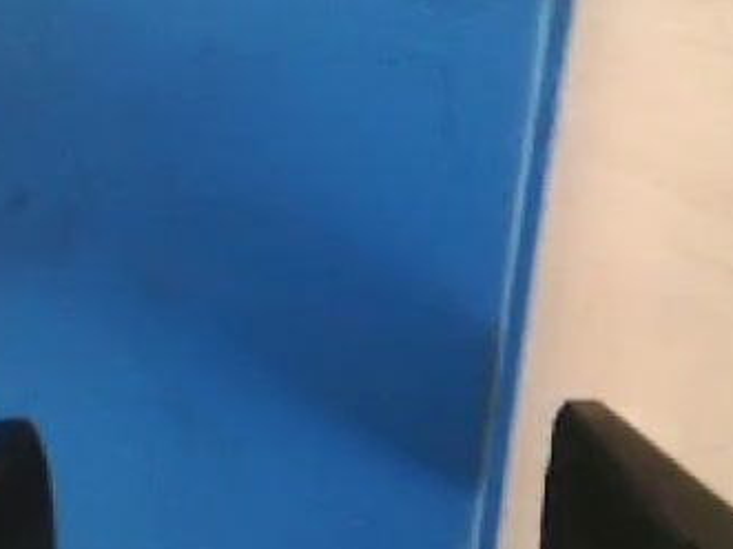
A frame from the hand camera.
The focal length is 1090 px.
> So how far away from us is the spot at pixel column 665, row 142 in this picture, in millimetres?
129 mm
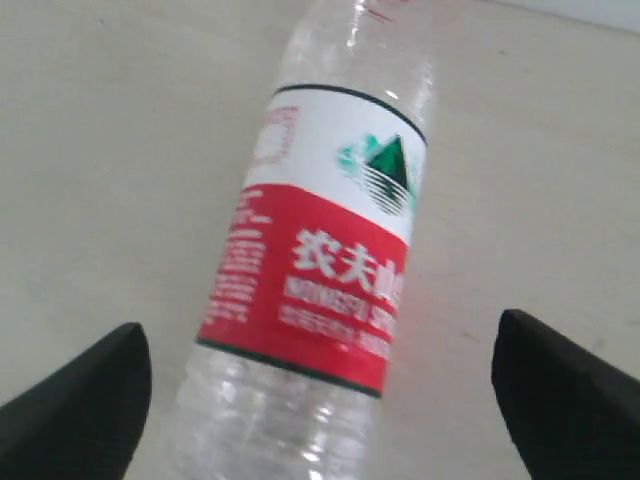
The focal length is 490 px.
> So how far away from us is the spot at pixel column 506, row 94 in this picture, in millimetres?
217 mm
